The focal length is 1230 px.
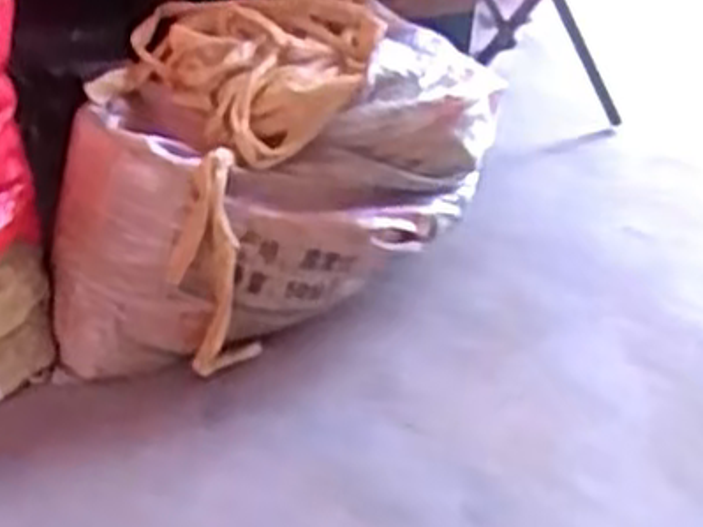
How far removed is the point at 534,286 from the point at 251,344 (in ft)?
1.12

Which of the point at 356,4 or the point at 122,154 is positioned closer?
the point at 122,154

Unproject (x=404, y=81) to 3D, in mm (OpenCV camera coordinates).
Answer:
(53, -183, 1244)

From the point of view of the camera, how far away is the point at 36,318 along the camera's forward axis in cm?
119.7

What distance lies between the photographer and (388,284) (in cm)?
129.7

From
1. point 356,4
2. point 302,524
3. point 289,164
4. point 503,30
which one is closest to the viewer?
point 302,524

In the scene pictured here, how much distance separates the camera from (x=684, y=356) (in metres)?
1.35

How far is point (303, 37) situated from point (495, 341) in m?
0.38

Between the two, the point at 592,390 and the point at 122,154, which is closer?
the point at 122,154

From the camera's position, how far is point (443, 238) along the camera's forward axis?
1.33 m

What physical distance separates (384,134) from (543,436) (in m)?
0.34

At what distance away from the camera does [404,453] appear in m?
1.17

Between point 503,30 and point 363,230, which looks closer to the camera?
point 363,230

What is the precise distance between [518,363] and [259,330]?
0.898 ft

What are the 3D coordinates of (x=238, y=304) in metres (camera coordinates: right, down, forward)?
(-0.112, 0.040, 1.219)

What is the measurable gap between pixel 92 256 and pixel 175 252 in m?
0.10

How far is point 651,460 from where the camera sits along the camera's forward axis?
1.22 m

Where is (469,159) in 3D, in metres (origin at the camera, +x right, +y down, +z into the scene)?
(0.125, -0.111, 1.320)

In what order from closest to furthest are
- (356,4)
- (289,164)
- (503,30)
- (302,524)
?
(302,524) < (289,164) < (356,4) < (503,30)

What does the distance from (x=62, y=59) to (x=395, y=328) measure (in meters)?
0.73

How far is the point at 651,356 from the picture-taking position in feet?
4.41

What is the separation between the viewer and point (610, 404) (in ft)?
4.17

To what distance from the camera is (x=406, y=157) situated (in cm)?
127.0
